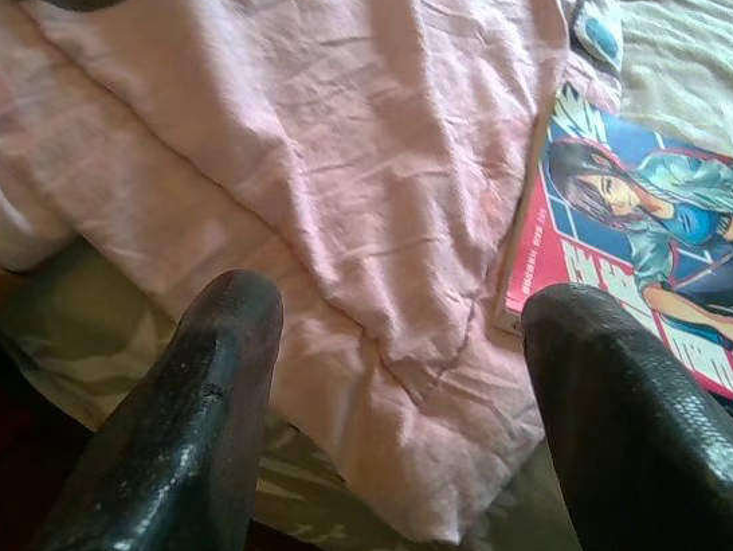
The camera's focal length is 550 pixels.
How far apart are the spot at (645, 93) and the book near (685, 247) in real space, point to point? -> About 135 mm.
Next, the distance between the spot at (548, 268) and the spot at (438, 278). -> About 53 mm.
Say the depth of the book near (685, 247). -> About 267 mm.
In three-dimensional space, how far apart are the spot at (108, 74) and the spot at (77, 234)? -> About 70 mm.
Of the spot at (645, 93) and the spot at (714, 238), which has the smaller depth? -> The spot at (714, 238).
From the camera, how far is the spot at (77, 234)? -> About 233 mm.
what depth is the spot at (108, 74) at -> About 230 mm.
Find the distance between the spot at (438, 278) and the camera. -> About 231 mm.
